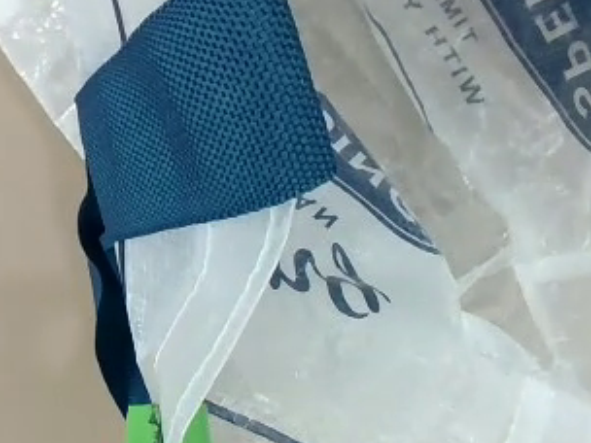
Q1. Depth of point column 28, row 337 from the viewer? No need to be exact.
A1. 13 inches.

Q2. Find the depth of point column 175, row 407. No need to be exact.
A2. 5 inches.

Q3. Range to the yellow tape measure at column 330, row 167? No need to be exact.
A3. This photo doesn't show any yellow tape measure.

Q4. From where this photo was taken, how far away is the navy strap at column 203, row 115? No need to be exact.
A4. 4 inches.

